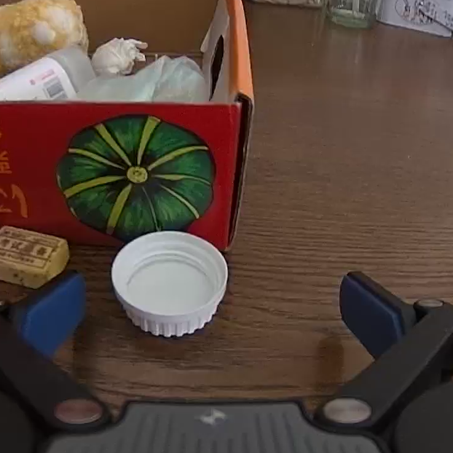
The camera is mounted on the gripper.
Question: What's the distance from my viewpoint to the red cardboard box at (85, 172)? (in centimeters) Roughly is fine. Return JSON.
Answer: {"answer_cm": 17}

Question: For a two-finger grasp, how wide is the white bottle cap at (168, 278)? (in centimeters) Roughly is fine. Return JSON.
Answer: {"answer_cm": 4}

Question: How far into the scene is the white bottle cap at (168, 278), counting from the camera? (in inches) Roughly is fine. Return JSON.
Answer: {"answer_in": 6}

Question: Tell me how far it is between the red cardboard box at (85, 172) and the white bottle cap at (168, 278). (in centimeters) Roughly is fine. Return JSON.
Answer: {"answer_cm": 5}

